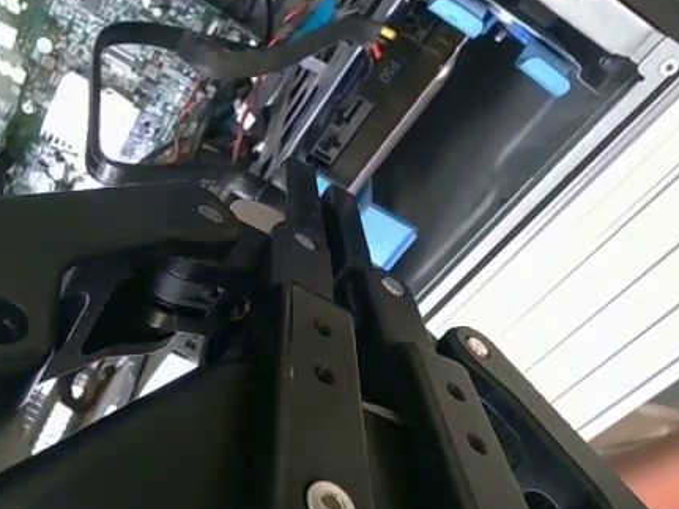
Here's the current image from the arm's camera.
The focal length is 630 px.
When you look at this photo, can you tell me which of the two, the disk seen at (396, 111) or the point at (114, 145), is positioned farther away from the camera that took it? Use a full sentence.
Of the disk seen at (396, 111) and the point at (114, 145), the more distant from the viewpoint is the point at (114, 145).
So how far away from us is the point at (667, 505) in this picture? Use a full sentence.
The point at (667, 505) lies at roughly 61.3 cm from the camera.
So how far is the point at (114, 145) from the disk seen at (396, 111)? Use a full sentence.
The 3D distance between the point at (114, 145) and the disk seen at (396, 111) comes to 21.1 cm.
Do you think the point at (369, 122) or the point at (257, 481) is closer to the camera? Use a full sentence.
Of the point at (369, 122) and the point at (257, 481), the shallower in depth is the point at (257, 481).
